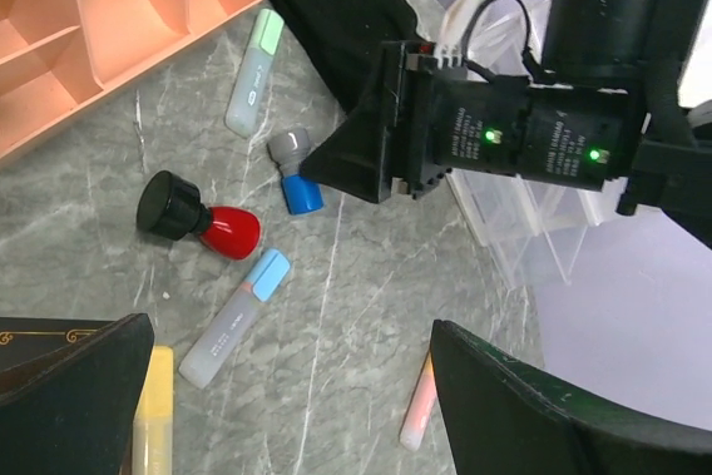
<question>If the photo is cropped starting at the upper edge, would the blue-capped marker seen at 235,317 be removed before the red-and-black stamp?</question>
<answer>no</answer>
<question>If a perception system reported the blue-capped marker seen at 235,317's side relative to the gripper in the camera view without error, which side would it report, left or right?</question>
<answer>left</answer>
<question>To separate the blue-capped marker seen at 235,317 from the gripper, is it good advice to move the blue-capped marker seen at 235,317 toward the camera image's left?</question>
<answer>yes</answer>
